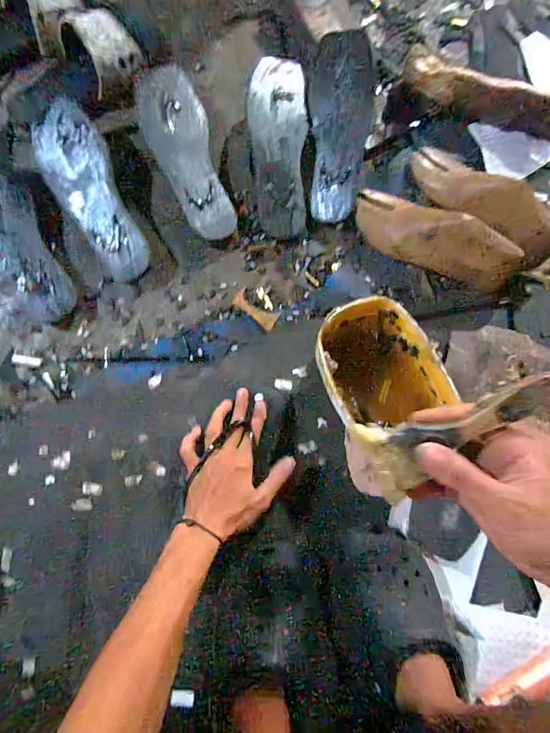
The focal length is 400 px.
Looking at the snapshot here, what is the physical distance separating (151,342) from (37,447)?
0.201 metres

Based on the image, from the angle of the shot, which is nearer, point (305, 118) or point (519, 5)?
point (305, 118)

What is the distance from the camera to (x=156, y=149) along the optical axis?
565mm

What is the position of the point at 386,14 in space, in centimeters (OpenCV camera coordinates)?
(18.6, -59.0, 66.6)

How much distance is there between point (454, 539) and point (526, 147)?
58.6 centimetres

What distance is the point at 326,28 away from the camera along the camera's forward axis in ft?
1.993

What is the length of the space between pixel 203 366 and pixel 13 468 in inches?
10.87

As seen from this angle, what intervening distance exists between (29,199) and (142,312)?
21.8 centimetres

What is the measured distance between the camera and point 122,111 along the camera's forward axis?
0.567 meters

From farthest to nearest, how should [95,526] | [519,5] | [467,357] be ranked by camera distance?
[519,5]
[467,357]
[95,526]

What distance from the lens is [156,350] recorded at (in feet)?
1.851

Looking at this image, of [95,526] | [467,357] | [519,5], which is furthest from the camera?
[519,5]

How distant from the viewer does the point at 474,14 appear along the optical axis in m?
0.672

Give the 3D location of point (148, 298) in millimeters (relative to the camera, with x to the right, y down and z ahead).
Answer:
(-183, -98, 574)

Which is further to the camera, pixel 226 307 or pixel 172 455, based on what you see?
pixel 226 307

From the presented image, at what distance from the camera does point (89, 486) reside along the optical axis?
50.4 cm

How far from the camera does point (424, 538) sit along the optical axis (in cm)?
51.0

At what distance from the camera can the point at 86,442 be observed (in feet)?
1.715

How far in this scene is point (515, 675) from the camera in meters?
0.451

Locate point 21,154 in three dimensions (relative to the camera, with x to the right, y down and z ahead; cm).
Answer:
(-35.7, -29.7, 55.8)

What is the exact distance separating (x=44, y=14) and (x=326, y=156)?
1.519ft

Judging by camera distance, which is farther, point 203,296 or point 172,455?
point 203,296

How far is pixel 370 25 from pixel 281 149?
302 mm
